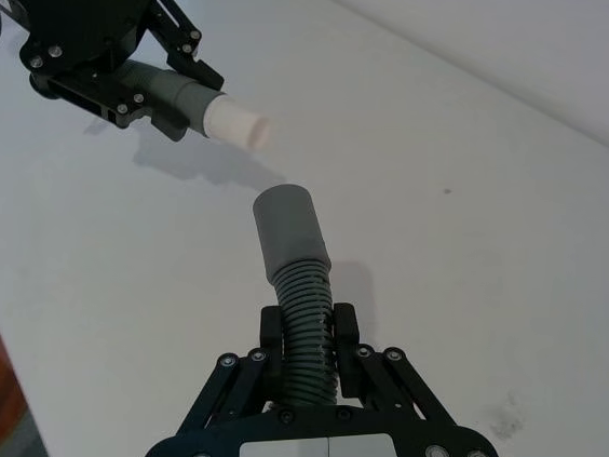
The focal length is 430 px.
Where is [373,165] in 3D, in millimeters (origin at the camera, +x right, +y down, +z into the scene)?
(59, -54, 369)

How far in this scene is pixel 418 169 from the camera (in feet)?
1.196

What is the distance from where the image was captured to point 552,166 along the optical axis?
0.363 m

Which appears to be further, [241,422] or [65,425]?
[65,425]

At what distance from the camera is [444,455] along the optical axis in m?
0.100

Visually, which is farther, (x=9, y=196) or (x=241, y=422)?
(x=9, y=196)

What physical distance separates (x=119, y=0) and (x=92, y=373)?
20.9 centimetres

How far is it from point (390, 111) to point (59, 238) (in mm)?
307

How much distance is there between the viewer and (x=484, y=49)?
44.9 centimetres

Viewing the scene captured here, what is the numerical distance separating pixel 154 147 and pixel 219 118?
18.6 cm

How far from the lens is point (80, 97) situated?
0.628 ft

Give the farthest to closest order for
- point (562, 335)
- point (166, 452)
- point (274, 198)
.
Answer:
point (562, 335) → point (274, 198) → point (166, 452)

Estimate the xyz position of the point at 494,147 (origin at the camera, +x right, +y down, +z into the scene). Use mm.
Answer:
(168, -72, 380)

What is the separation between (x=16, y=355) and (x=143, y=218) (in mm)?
124

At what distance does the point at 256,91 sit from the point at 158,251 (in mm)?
208

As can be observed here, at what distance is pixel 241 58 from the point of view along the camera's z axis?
18.12 inches

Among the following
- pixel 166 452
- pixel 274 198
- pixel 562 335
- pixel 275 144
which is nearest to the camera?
pixel 166 452

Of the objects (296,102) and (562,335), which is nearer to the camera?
(562,335)

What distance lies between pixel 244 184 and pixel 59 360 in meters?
0.183

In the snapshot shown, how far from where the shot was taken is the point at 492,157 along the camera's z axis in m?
0.372

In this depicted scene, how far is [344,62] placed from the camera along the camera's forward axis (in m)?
0.447

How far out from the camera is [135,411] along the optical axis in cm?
23.9

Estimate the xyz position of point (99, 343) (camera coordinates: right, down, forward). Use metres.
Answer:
(-0.132, 0.074, 0.267)
